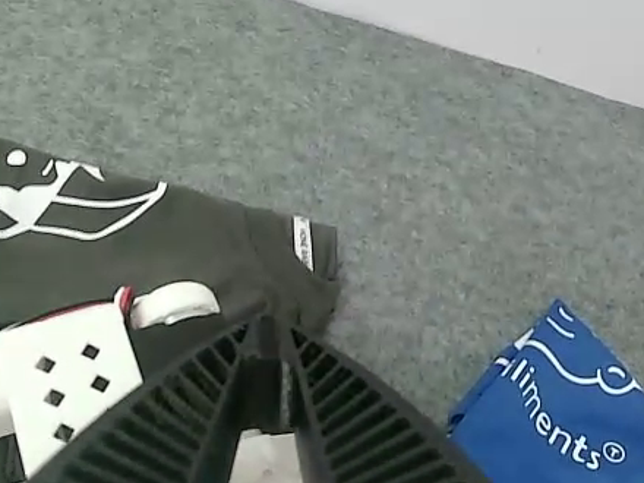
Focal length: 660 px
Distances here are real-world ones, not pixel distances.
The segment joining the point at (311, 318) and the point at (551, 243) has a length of 21.5 centimetres.
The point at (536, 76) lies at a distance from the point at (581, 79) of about 4.4 centimetres.
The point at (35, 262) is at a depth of 35.0 centimetres.
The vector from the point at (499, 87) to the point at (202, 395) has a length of 53.9 centimetres.
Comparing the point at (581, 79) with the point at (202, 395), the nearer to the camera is the point at (202, 395).
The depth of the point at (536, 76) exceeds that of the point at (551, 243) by 11.4 centimetres.
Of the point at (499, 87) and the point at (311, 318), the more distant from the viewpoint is the point at (499, 87).
